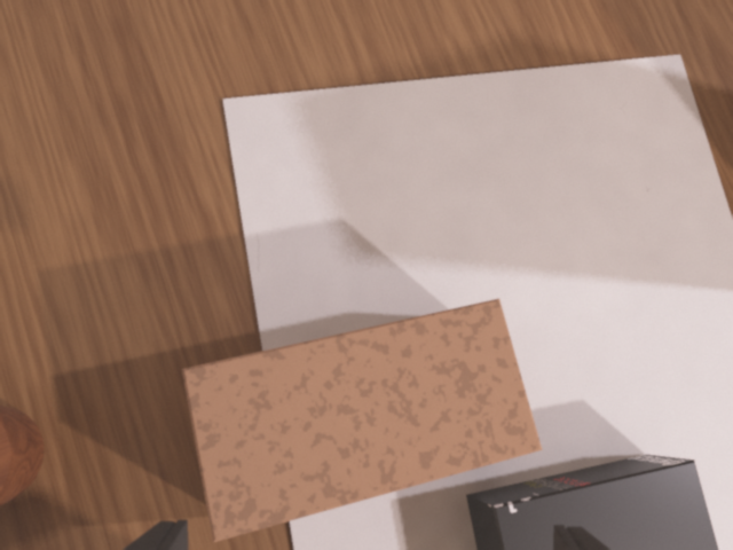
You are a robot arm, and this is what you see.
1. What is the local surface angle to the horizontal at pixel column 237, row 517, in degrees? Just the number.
0
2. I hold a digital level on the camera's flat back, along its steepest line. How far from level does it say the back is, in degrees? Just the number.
15
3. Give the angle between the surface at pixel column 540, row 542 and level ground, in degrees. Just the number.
0
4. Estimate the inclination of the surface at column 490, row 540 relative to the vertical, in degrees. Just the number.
0
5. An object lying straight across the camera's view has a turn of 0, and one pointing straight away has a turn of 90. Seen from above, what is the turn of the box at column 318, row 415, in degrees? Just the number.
14
